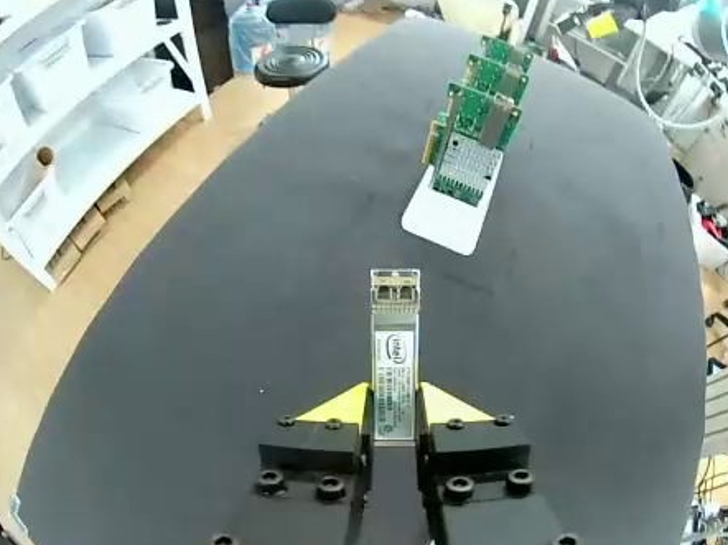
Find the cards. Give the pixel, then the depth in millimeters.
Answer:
[475, 125], 259 millimeters

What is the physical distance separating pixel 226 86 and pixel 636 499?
7.563 feet

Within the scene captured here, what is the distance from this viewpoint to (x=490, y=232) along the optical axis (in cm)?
35.8

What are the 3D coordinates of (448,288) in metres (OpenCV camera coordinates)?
(0.080, 0.016, 0.322)

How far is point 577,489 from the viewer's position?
224 mm

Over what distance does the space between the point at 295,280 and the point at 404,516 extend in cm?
22.5

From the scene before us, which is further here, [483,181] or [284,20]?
[284,20]

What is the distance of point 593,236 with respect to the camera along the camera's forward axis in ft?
1.205

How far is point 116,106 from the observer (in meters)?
1.121

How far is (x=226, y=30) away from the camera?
1484 millimetres

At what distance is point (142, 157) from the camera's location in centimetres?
141.5

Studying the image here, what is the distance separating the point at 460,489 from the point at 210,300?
28.9 cm

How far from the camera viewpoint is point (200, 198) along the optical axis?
0.357 m

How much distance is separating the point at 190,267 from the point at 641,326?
50.0cm

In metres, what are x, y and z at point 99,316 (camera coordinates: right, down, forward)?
(-0.273, 0.049, 0.278)

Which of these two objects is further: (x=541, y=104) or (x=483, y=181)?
(x=541, y=104)

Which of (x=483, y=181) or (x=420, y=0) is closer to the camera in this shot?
(x=483, y=181)

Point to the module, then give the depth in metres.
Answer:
[394, 349], 0.107 metres

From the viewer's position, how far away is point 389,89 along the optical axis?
1.588 ft
